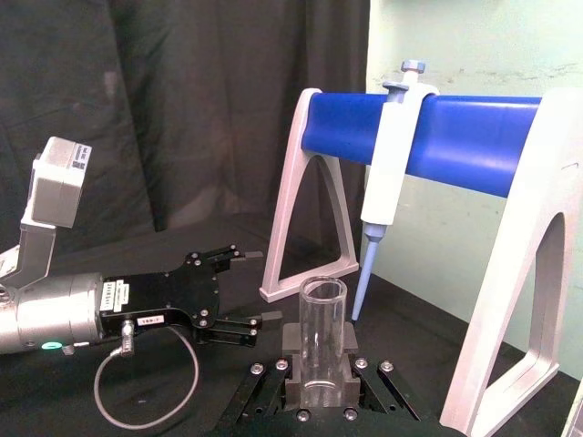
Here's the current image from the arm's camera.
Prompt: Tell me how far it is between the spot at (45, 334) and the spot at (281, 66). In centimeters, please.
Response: 63.2 cm

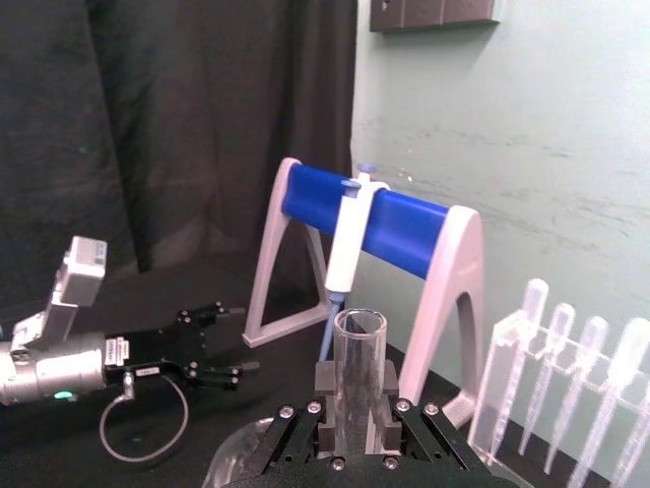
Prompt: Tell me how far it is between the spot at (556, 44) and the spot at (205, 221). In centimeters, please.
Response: 70.6 cm

